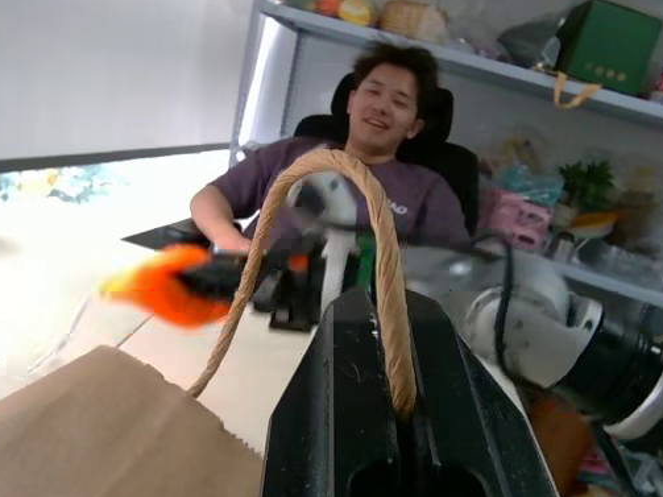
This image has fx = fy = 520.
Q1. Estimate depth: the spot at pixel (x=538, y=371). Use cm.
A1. 31.3 centimetres.

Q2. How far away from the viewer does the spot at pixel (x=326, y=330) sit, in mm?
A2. 75 millimetres.

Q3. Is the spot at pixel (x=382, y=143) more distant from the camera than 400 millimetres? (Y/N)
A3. Y.

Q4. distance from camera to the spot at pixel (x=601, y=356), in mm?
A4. 305 millimetres.

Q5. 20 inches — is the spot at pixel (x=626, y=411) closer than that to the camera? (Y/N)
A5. Y.

